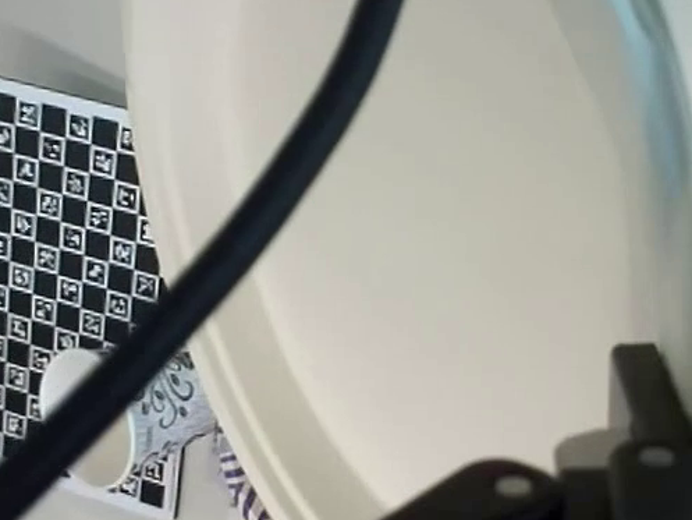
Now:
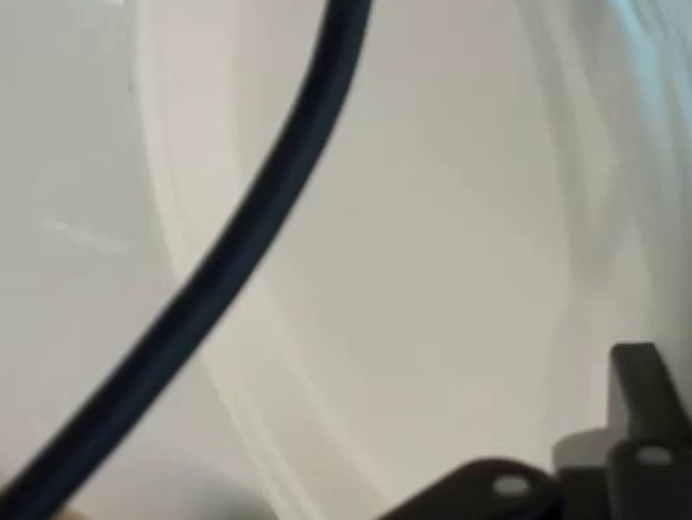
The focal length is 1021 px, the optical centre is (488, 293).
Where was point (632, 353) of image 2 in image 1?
on the gripper
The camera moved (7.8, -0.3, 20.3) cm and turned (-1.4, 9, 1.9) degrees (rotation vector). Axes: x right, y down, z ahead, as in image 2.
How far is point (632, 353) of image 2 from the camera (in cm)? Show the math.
Match in image 1: it moves with the camera, so can't triangulate
Depth by eye ≈ 16.4 cm
